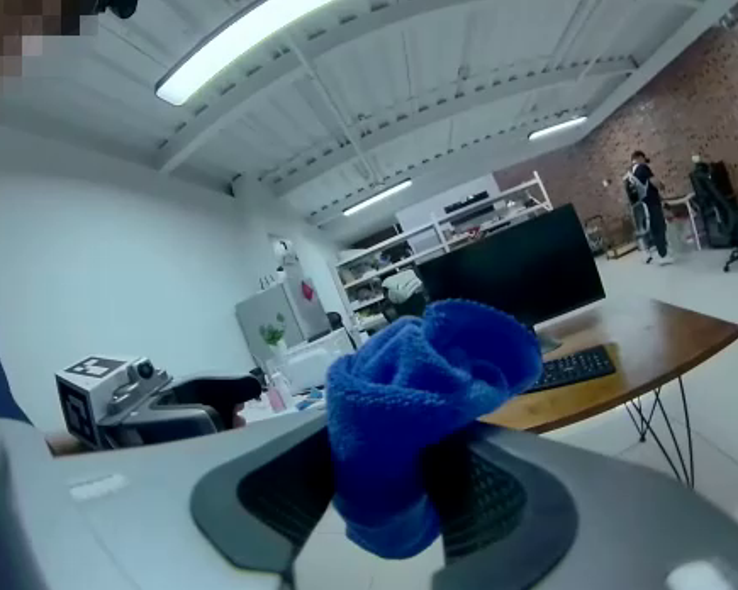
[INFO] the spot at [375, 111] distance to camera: 2.39 m.
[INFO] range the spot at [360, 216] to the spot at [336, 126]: 1.97 m.
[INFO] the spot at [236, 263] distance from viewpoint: 2.31 m.
